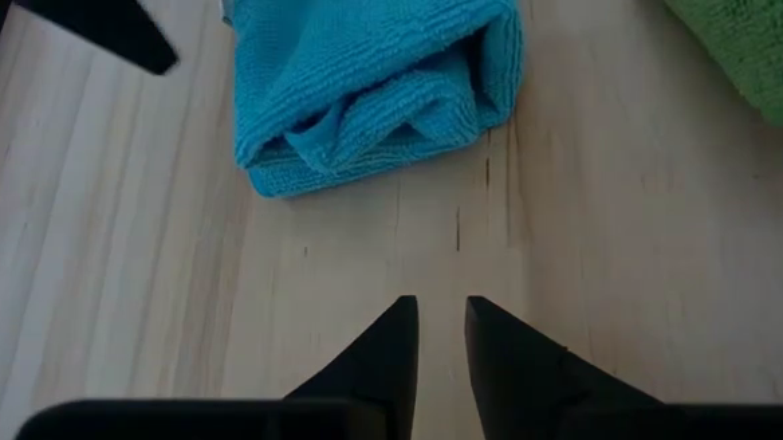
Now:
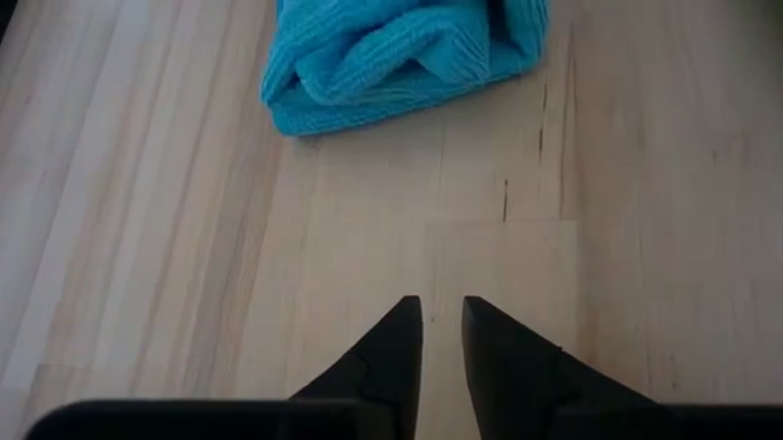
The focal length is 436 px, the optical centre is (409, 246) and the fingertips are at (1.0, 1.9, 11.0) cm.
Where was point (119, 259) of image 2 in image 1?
[103, 299]
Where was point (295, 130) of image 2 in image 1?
[275, 192]
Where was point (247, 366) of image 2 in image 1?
[230, 386]
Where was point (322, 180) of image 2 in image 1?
[295, 232]
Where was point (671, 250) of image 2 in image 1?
[608, 267]
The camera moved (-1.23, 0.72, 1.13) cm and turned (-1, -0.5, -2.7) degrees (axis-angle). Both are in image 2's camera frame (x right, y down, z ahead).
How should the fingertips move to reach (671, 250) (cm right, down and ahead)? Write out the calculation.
Same point in image 1: (608, 267)
Lens distortion: small
Without the rotation = (608, 267) rotated by (1, 0.5, 2.7) degrees = (611, 269)
Disparity in x = 611 - 671 = -60 px
Pixels from centre = 611 - 409 = 202 px
Depth = (focal length * move right - pixels from centre * move ahead) / disparity = (436 * (-1.23) - 202 * 1.13) / (-60) = (-536.28 - 228.26) / (-60) = -764.54 / (-60) = 12.7 cm
Right of the camera = (x - centre x) * depth / focal length = (671 - 409) * 12.7 / 436 = 7.6 cm
Down from the camera = (y - centre y) * depth / focal length = (250 - 246) * 12.7 / 436 = 0.1 cm
Offset = (right, down, depth) - fingertips = (7.6, 0.1, 12.7) - (1.0, 1.9, 11.0) = (6.6, -1.8, 1.7) cm
Between the fingers? no
